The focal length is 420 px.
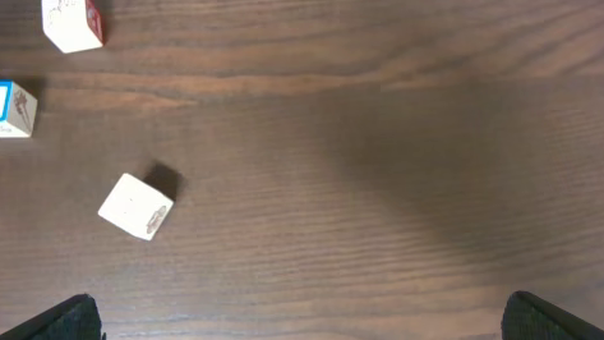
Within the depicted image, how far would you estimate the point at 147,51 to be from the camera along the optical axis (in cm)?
31.7

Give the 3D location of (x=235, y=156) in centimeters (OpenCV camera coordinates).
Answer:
(-4.8, -1.0, 29.8)

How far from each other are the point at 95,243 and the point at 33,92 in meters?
0.126

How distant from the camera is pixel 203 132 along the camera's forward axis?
301 mm

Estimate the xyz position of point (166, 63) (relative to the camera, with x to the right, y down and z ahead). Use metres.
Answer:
(-0.104, -0.081, 0.315)

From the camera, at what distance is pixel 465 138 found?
0.308 m

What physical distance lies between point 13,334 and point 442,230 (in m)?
0.262

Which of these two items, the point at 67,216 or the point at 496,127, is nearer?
the point at 67,216

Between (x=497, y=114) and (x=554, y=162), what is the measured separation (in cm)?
5.4

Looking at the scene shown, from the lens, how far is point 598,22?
339mm

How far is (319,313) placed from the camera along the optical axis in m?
0.271

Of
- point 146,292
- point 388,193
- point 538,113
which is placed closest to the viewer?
point 146,292

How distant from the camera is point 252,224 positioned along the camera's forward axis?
0.285 m

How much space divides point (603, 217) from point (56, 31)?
409mm

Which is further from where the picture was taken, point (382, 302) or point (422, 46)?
point (422, 46)

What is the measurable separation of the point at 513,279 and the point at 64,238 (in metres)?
0.307

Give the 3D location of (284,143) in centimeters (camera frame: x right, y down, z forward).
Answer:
(-1.3, -1.9, 30.1)

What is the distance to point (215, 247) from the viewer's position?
0.280 meters

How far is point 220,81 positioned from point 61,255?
16.4 centimetres

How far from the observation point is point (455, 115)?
12.28 inches

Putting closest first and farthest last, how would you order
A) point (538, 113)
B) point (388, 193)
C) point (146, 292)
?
1. point (146, 292)
2. point (388, 193)
3. point (538, 113)

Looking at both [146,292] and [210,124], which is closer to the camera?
[146,292]

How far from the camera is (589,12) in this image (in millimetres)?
341
